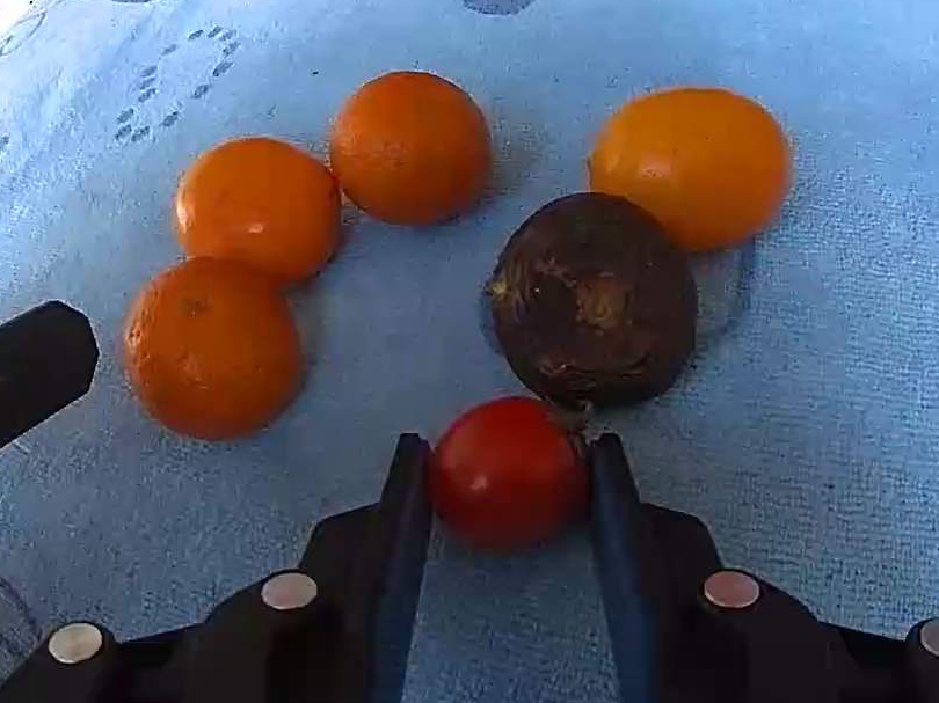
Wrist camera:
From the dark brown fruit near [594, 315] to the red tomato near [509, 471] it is 0.03m.
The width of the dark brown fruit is 0.04m.
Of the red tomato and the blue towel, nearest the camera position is the red tomato.
